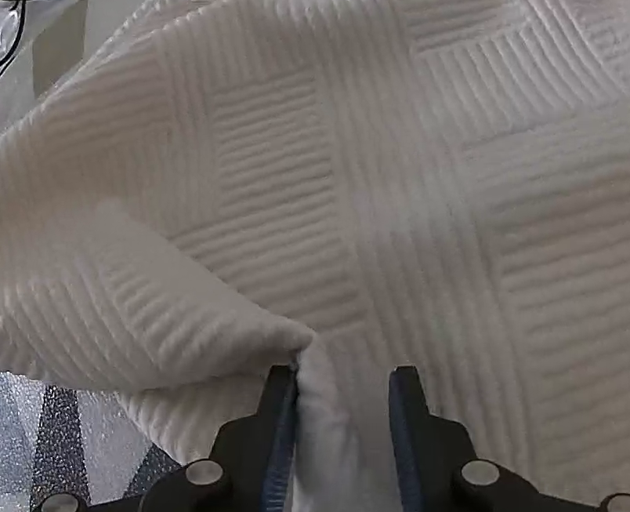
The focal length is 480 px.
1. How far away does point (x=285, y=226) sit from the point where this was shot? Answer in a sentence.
Along the camera's viewing axis, point (x=285, y=226) is 13.8 centimeters out.
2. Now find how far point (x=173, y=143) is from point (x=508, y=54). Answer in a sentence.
Point (x=508, y=54) and point (x=173, y=143) sit about 11.9 centimeters from each other.
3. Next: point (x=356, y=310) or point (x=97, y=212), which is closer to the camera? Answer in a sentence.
Weighing point (x=356, y=310) against point (x=97, y=212) for camera distance, the nearer is point (x=356, y=310).
